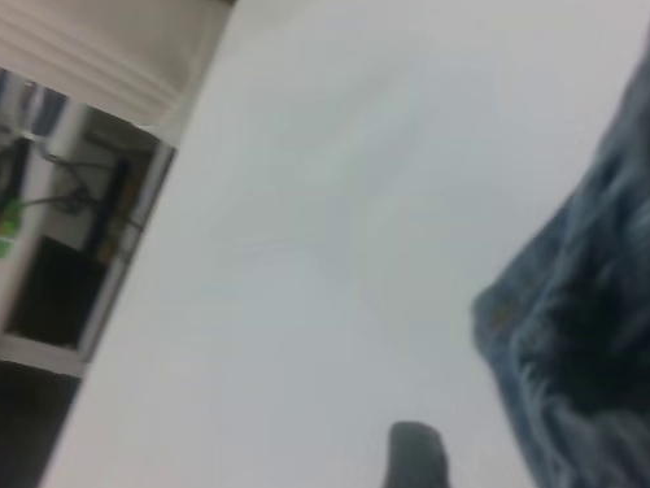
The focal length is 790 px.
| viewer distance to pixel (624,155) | 26.3 centimeters |
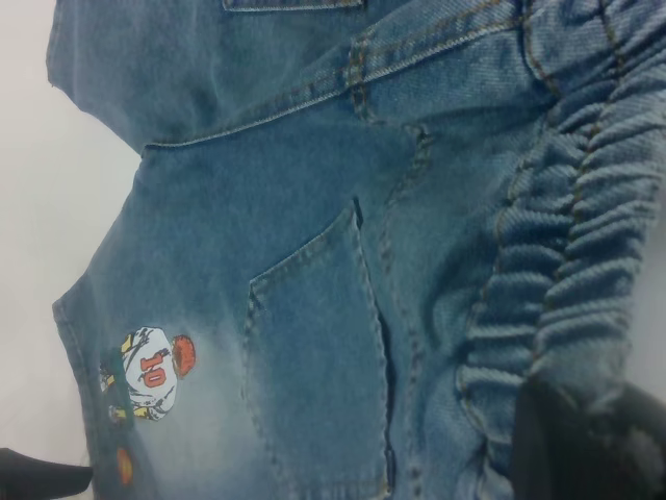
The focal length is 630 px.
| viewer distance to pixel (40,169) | 60.3 centimeters |
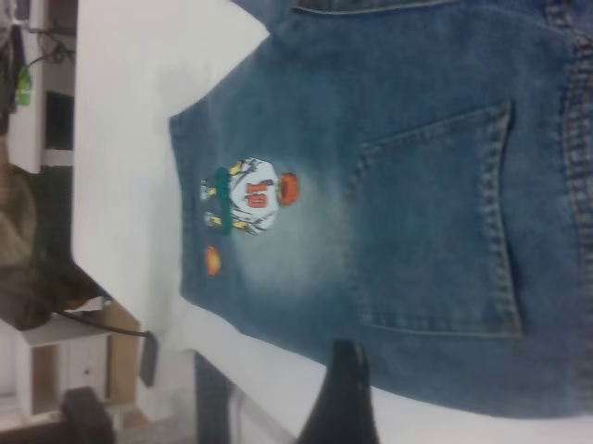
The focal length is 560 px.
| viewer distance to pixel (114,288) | 75.0 centimeters |
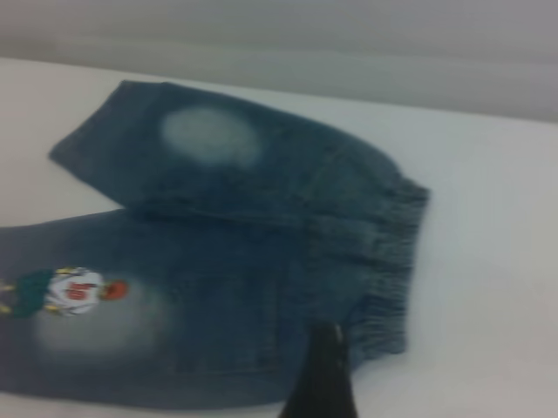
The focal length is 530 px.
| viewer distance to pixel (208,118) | 75.7 centimeters |
